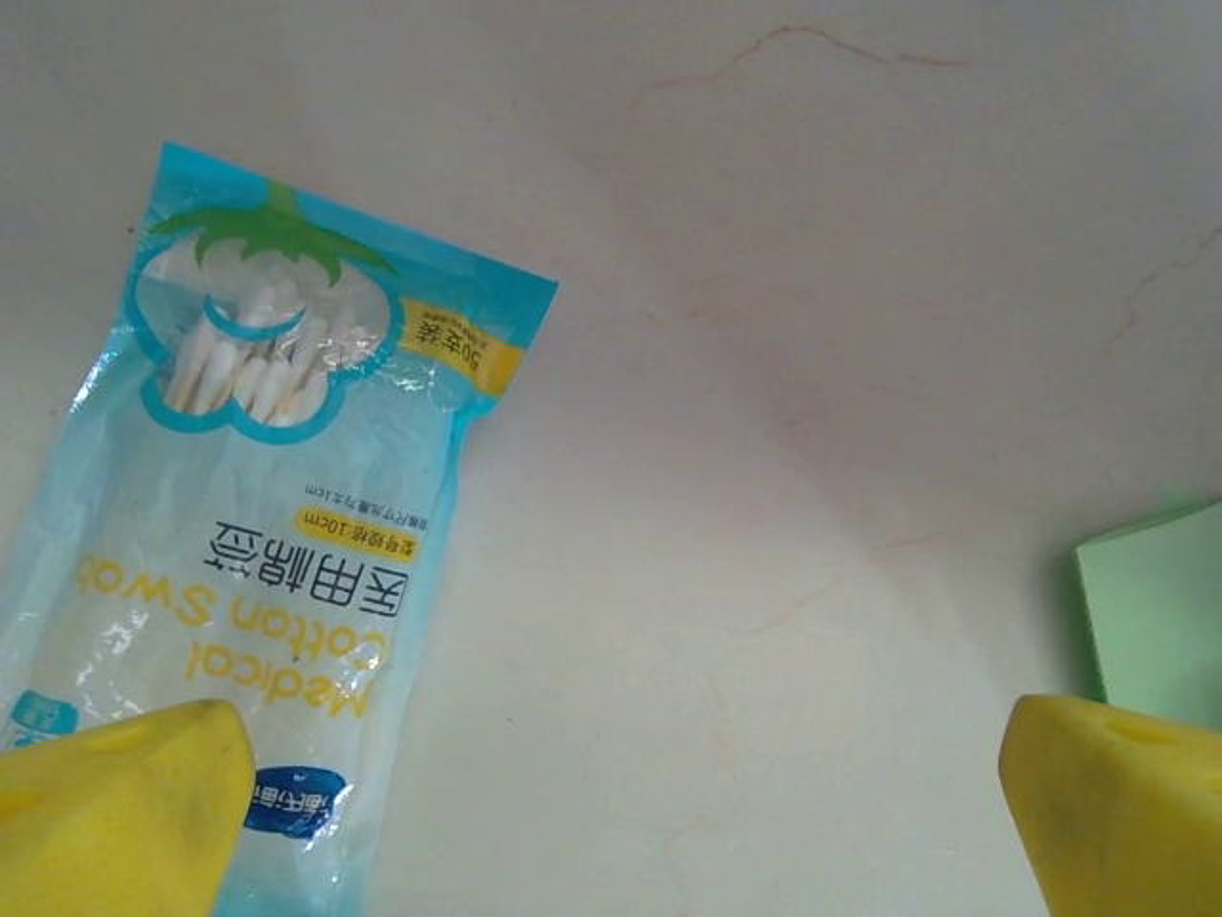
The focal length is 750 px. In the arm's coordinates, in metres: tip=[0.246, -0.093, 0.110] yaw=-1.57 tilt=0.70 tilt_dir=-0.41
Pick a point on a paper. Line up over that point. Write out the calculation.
Paper: at (1156, 602)
Going straight down, the gripper lands at: (498, 670)
Error right in the picture ≈ 0.218 m
Error up in the picture ≈ 0.014 m
Picture right, in the arm's axes = (cos(yaw), sin(yaw)) = (cos(-1.57), sin(-1.57)) = (0.001, -1.000)
Picture up, in the arm's axes = (-sin(yaw), cos(yaw)) = (1.000, 0.001)
Move = error right * picture right + error up * picture up = 0.218 * (0.001, -1.000) + 0.014 * (1.000, 0.001) = (0.014, -0.218) m
Target = tip + move = (0.246, -0.093) + (0.014, -0.218) = (0.260, -0.311) m
Length of the move = sqrt(0.014^2 + (-0.218)^2) = 0.218 m
Lined up before moving (within 0.02 m)? 0.218 >= 0.02, so no
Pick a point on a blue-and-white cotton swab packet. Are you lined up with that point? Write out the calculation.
Blue-and-white cotton swab packet: at (268, 516)
Going straight down, the gripper lands at: (498, 670)
Error right in the picture ≈ -0.052 m
Error up in the picture ≈ 0.034 m
Picture right, in the arm's axes = (cos(yaw), sin(yaw)) = (cos(-1.57), sin(-1.57)) = (0.001, -1.000)
Picture up, in the arm's axes = (-sin(yaw), cos(yaw)) = (1.000, 0.001)
Move = error right * picture right + error up * picture up = -0.052 * (0.001, -1.000) + 0.034 * (1.000, 0.001) = (0.034, 0.052) m
Target = tip + move = (0.246, -0.093) + (0.034, 0.052) = (0.280, -0.041) m
Length of the move = sqrt(0.034^2 + 0.052^2) = 0.062 m
Lined up (within 0.02 m)? 0.062 >= 0.02, so no
